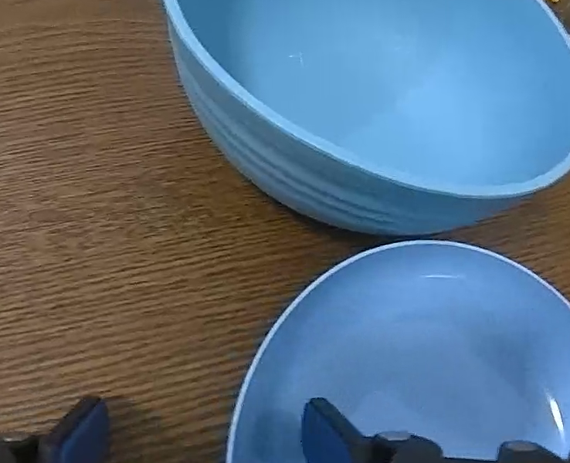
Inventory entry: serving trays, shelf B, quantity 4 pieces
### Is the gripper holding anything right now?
No, the gripper's fingers are open and don't appear to be holding anything.

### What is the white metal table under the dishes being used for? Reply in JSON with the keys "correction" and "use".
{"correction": "The surface is not white metal; it is brown with a wood grain look.", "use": "Dishes are resting on it."}

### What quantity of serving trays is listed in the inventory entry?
4 pieces

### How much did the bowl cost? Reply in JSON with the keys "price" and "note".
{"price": null, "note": "The photo can't show what the bowl cost."}

### Give the depth of the shallow light-blue plate at pixel (435, 373) relative to the camera.
7.4 inches.

